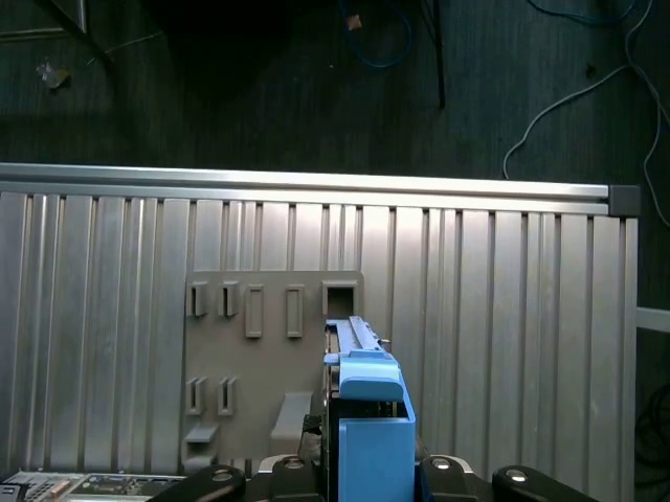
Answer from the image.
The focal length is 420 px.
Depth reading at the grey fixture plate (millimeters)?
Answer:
481 millimetres.
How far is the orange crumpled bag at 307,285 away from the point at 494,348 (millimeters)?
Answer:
Not in view.
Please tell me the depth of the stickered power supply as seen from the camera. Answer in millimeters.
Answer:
No stickered power supply visible.
